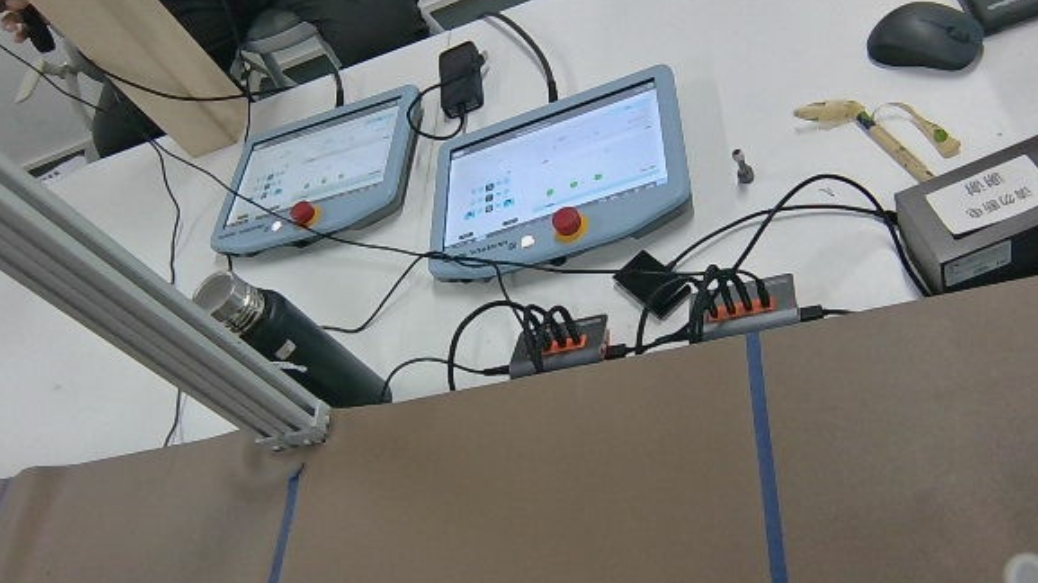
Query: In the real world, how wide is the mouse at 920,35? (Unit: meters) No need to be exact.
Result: 0.07 m
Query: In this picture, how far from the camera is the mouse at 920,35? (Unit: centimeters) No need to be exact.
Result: 80 cm
